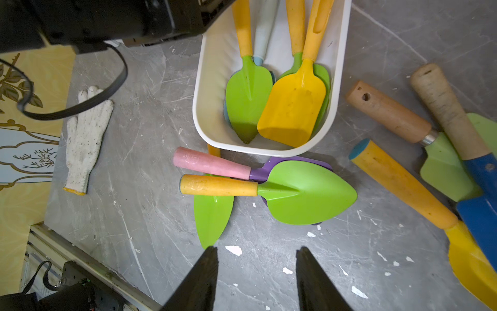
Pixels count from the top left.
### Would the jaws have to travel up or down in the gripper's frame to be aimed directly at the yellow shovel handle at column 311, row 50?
up

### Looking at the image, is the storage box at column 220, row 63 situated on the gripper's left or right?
left

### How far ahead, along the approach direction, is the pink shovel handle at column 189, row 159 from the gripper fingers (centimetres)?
13.8 cm

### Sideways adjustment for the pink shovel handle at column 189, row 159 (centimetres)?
left 8.3 cm

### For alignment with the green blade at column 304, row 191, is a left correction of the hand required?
no

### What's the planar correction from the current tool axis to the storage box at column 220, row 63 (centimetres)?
left 4.5 cm, then up 8.7 cm

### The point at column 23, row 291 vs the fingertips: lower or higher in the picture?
lower

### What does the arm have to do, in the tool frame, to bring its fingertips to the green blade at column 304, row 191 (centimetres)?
right 6.4 cm, then down 4.4 cm, then forward 11.2 cm

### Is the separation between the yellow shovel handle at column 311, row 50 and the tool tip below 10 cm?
no

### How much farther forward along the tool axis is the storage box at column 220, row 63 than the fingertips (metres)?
0.203 m

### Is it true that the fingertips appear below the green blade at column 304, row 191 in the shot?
yes

